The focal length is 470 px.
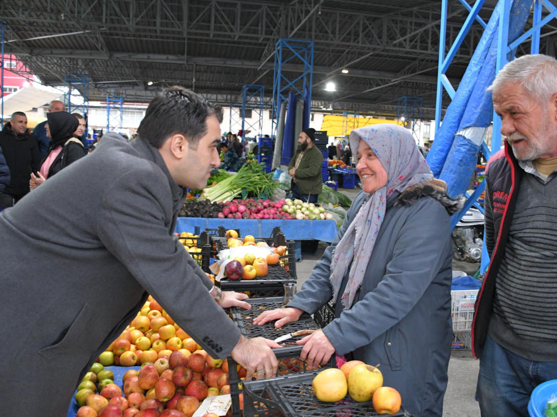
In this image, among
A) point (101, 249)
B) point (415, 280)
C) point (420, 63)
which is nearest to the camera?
point (101, 249)

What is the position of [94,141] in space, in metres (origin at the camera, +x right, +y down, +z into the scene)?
(-8.60, -3.17, 22.66)

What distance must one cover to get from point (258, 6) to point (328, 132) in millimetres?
16204

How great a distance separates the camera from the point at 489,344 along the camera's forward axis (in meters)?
1.91

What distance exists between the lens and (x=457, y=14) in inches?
482

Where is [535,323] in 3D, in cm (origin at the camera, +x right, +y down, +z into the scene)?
(95, 43, 171)

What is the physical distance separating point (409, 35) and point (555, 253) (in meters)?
13.6

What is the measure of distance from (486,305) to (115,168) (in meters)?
1.49

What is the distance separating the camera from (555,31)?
401 inches

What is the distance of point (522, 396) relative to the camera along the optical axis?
181 cm

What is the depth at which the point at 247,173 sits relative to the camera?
824 centimetres

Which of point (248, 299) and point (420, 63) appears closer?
point (248, 299)

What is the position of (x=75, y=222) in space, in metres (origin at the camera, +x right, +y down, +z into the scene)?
(-0.58, 0.04, 1.40)

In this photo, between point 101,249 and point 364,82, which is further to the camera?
point 364,82

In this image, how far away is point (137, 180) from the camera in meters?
1.38

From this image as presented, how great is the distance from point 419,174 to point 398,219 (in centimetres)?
21

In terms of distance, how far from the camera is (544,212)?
169cm

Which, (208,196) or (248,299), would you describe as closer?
(248,299)

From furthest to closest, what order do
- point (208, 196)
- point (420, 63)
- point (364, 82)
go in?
1. point (364, 82)
2. point (420, 63)
3. point (208, 196)

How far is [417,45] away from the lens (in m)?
15.1

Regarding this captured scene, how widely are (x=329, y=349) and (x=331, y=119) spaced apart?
2800 cm

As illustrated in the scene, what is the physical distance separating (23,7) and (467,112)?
1499cm

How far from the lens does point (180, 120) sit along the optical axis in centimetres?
154
